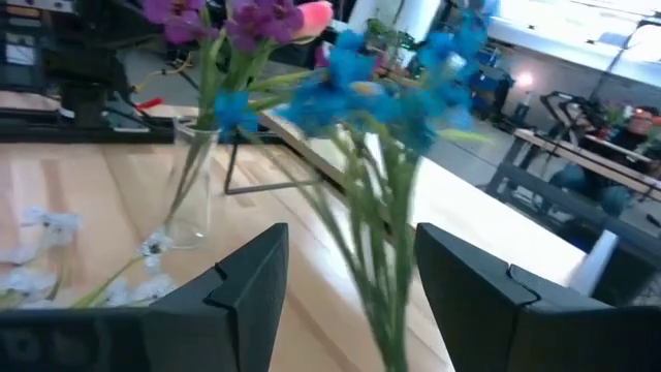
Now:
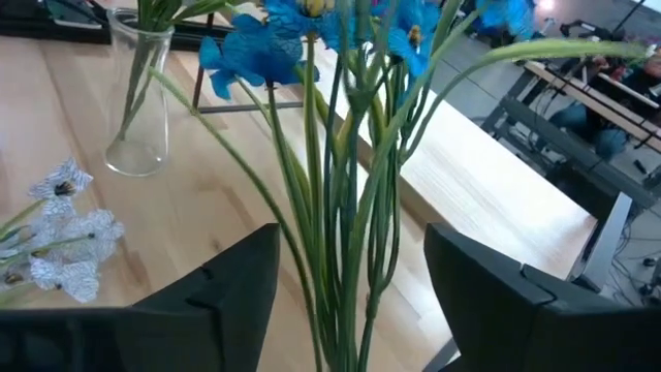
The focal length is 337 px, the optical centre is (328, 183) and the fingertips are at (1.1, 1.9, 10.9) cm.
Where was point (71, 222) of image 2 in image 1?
[140, 285]
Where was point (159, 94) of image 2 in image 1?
[204, 178]
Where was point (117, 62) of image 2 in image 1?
[176, 154]
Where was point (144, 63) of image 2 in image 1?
[195, 155]
